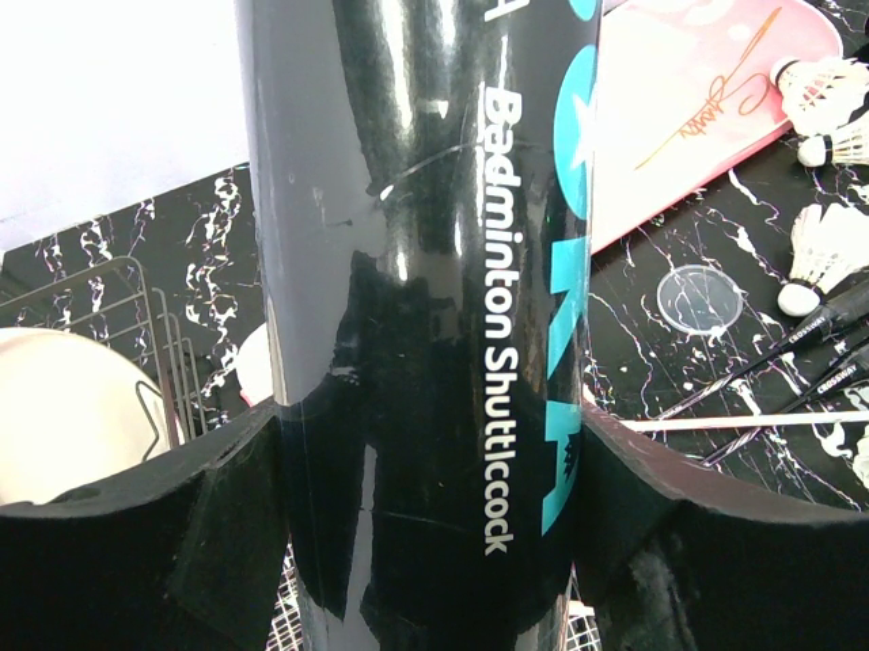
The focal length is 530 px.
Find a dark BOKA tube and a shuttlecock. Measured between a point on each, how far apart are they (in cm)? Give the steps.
Dark BOKA tube: pixel (417, 128), depth ~ 7.8 cm
Shuttlecock: pixel (831, 238), depth ~ 39.9 cm
Offset across the image ~ 30.7 cm
Depth offset = 39.9 - 7.8 = 32.1 cm
Total distance = sqrt(offset across the image**2 + depth offset**2) = sqrt(30.7**2 + 32.1**2) = 44.4 cm
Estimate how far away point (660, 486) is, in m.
0.080
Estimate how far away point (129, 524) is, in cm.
6.4
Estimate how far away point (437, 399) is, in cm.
8.8
